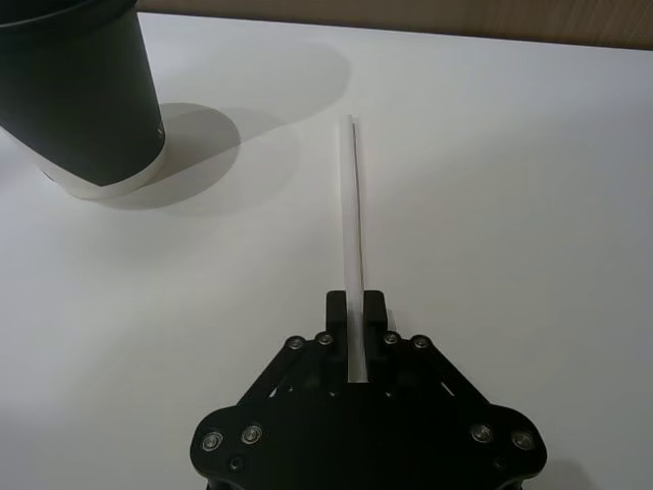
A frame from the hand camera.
Estimate how far from the lens the thin white straw seen at (352, 204) is. roughly 8.4 inches
Estimate how far from the lens point (39, 259) is. roughly 7.5 inches
Estimate how far from the lens the cup seen at (83, 92) is. roughly 6.4 inches
Estimate how far from the lens point (536, 227) is. roughly 8.3 inches
Estimate how far from the lens point (325, 205) is. roughly 8.5 inches
